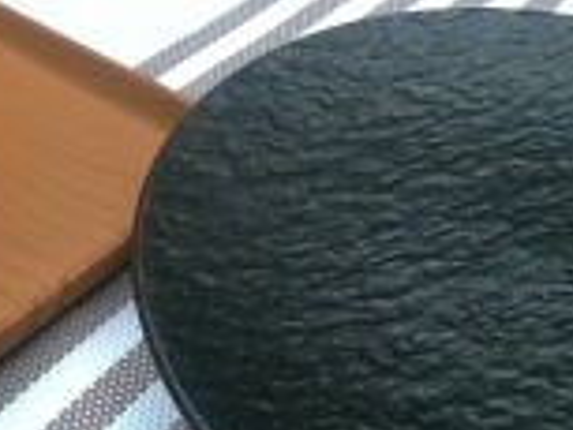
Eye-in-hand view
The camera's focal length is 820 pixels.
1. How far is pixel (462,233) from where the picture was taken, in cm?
22.6 centimeters
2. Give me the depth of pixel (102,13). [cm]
32.1 centimeters
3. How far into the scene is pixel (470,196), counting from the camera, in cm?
23.7 centimeters
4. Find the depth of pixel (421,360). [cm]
19.4 centimeters
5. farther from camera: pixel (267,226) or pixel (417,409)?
pixel (267,226)
